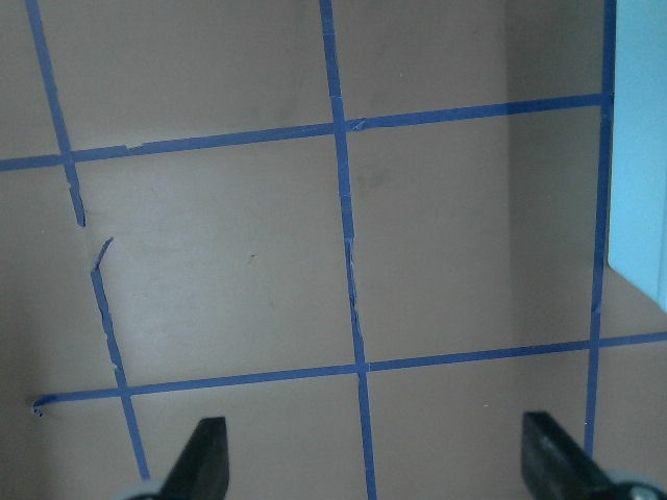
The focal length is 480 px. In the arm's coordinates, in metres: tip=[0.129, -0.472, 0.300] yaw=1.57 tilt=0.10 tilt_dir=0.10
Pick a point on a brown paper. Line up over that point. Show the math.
Brown paper: pixel (344, 261)
Spot straight below the gripper: (345, 243)
Error right in the picture ≈ -0.001 m
Error up in the picture ≈ -0.018 m
Picture right, in the arm's axes = (cos(yaw), sin(yaw)) = (cos(1.57), sin(1.57)) = (0.001, 1.000)
Picture up, in the arm's axes = (-sin(yaw), cos(yaw)) = (-1.000, 0.001)
Move = error right * picture right + error up * picture up = -0.001 * (0.001, 1.000) + (-0.018) * (-1.000, 0.001) = (0.018, -0.001) m
Goal = tip + move = (0.129, -0.472) + (0.018, -0.001) = (0.147, -0.473) m
Length of the move = sqrt(0.018^2 + (-0.001)^2) = 0.018 m
Lined up already (within 0.02 m)? 0.018 < 0.02, so yes
